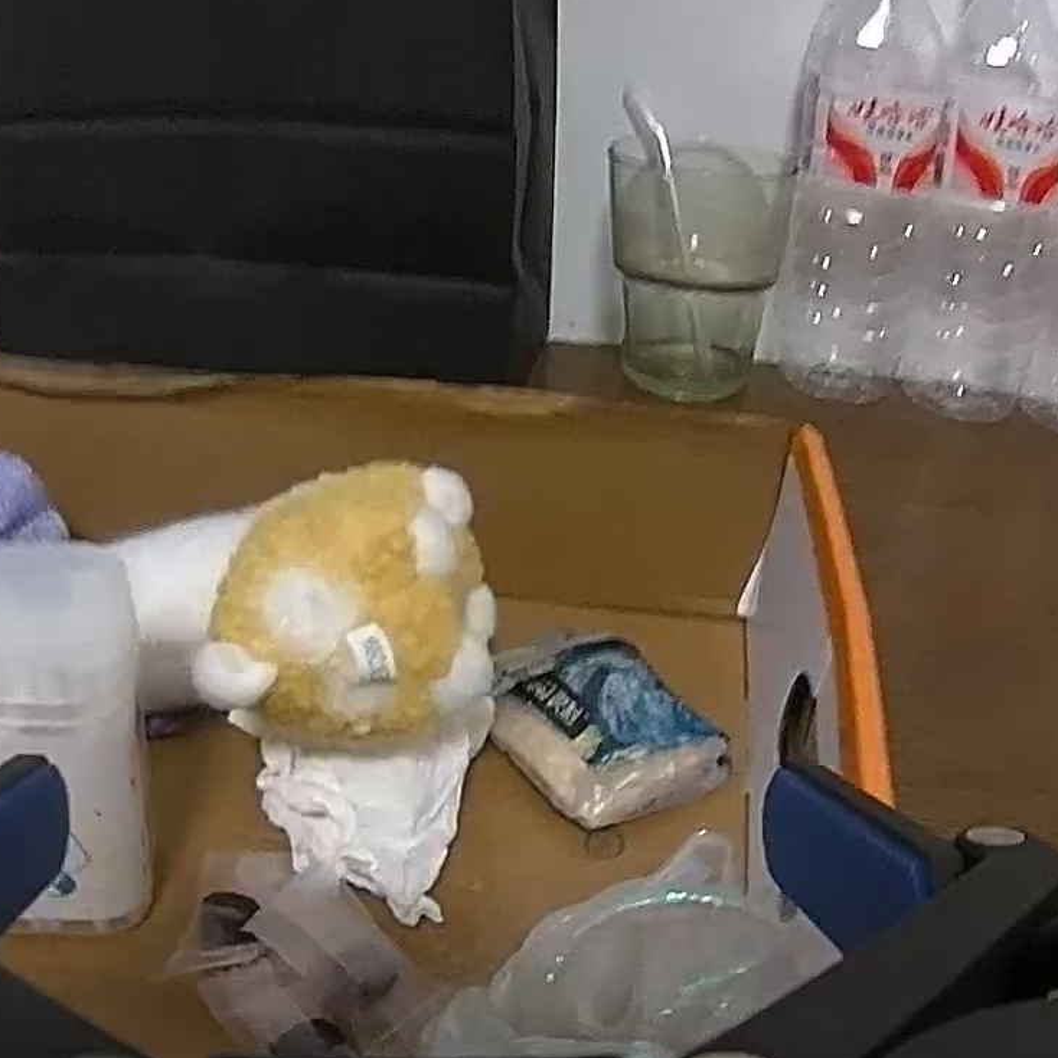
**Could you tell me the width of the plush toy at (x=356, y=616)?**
6.3 cm

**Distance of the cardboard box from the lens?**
32.3 cm

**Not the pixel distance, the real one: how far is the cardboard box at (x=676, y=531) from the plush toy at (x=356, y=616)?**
14.2 cm

